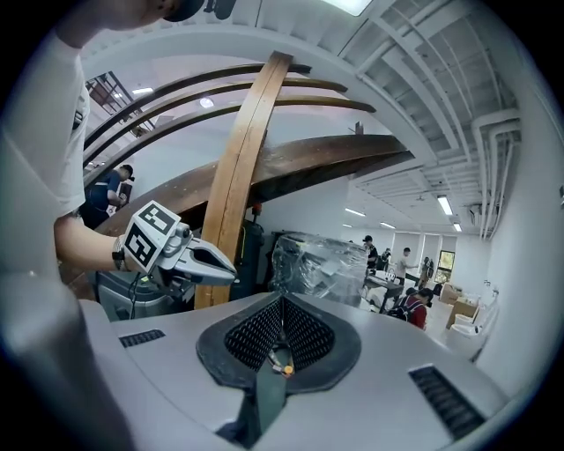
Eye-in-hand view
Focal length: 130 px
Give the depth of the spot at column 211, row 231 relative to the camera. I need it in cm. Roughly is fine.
It's 50 centimetres away.

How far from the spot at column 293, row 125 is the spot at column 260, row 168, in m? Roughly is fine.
Estimated: 2.01 metres.

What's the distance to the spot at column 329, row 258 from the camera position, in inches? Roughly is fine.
That's 31 inches.

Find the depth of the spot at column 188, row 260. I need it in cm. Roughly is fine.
The spot at column 188, row 260 sits about 19 centimetres away.

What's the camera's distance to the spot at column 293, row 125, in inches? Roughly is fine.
Looks like 80 inches.

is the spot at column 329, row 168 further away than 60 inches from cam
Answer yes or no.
no

